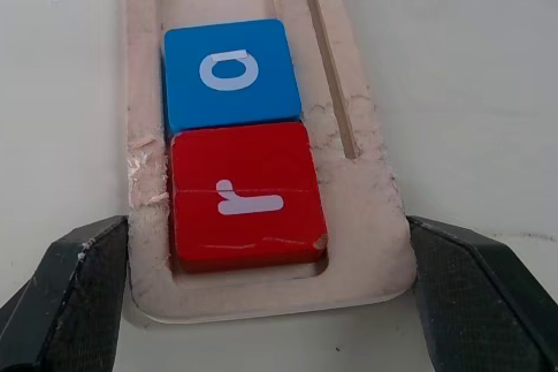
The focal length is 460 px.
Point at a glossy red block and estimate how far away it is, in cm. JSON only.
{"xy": [244, 182], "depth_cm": 9.6}
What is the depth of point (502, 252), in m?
0.074
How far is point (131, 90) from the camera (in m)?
0.114
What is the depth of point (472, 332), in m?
0.074
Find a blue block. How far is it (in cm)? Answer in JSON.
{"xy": [229, 73], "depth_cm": 11.0}
